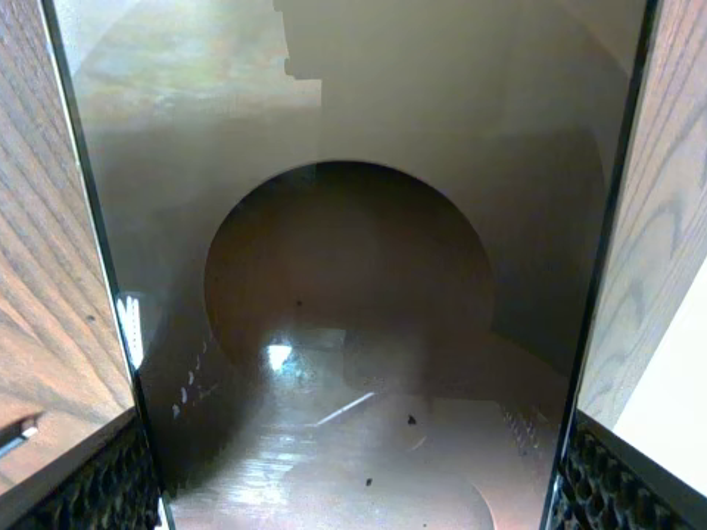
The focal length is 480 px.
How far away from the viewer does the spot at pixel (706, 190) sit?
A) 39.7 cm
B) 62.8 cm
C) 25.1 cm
A
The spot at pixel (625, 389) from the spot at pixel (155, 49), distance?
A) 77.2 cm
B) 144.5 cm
A
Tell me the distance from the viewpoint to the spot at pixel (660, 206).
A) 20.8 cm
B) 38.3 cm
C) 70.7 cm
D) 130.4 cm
B
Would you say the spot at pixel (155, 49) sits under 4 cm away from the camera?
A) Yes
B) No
B
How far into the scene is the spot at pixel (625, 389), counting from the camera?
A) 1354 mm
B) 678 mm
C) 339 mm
B
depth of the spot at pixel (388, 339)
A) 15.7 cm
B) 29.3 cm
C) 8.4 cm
C
